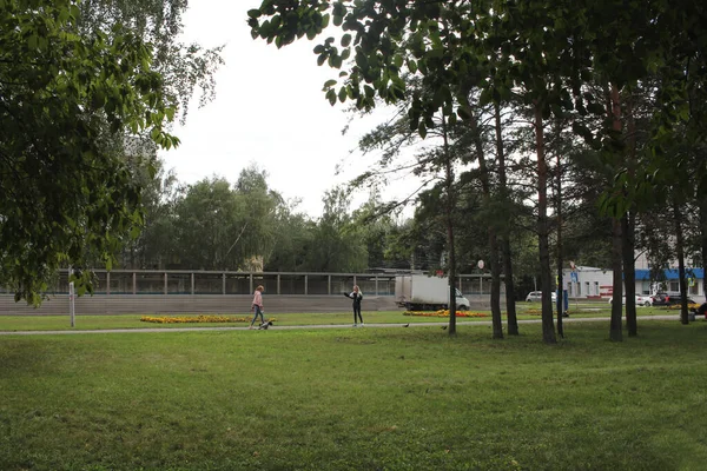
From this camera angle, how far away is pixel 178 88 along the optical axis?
15.1 meters

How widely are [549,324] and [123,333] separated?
13362 mm

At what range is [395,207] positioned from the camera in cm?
2041

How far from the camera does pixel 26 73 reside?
17.3 ft

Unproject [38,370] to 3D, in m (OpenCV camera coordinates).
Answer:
(-5.75, 2.46, 11.83)

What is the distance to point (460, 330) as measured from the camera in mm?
24547

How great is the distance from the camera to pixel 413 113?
536cm

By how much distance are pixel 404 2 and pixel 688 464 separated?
5358 millimetres

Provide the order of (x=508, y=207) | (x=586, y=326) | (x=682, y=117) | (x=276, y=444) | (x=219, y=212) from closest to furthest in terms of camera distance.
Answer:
(x=682, y=117) → (x=276, y=444) → (x=508, y=207) → (x=586, y=326) → (x=219, y=212)

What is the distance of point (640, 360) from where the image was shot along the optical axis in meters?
14.5

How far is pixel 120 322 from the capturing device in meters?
29.0

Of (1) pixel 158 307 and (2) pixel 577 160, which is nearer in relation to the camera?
(2) pixel 577 160

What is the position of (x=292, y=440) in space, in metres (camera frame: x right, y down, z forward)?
(-0.68, 2.30, 7.24)

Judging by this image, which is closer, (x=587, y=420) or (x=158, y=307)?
(x=587, y=420)

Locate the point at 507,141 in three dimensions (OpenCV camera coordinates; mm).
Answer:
(4784, -2915, 20156)

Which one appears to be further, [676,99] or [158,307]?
[158,307]

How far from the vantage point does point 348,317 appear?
36.2 m

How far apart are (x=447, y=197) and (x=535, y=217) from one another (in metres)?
2.80

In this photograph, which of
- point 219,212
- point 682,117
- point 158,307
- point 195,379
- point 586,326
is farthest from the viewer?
point 219,212

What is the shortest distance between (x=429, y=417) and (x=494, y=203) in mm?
9636

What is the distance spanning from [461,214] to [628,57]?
16006 millimetres

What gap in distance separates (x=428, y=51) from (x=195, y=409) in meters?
5.78

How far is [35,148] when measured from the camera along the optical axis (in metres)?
5.66
